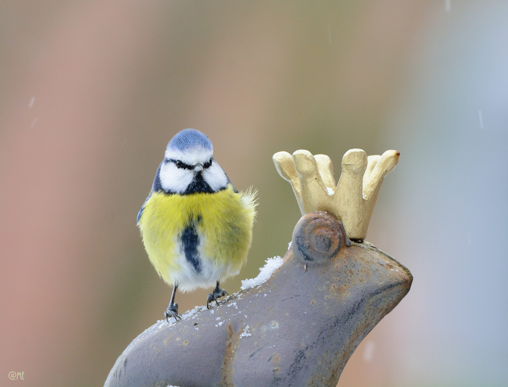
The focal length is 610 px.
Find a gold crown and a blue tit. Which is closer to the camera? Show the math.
Gold crown: at (342, 193), depth ≈ 26.4 cm
Blue tit: at (195, 219), depth ≈ 29.2 cm
Compare the depths: 26.4 < 29.2
Answer: gold crown
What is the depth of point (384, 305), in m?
0.26
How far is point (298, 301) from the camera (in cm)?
25.7
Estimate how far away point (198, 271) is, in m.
0.30
